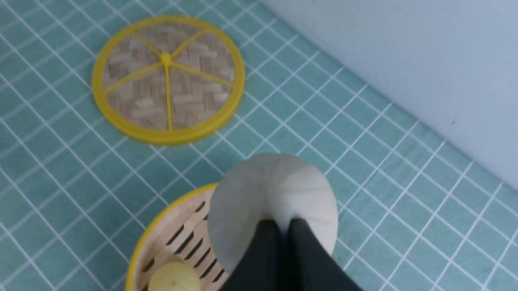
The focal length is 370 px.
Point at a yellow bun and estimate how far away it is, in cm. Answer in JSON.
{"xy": [175, 278], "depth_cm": 39.8}
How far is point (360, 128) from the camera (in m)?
0.563
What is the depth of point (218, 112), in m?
0.537
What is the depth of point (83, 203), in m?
0.491
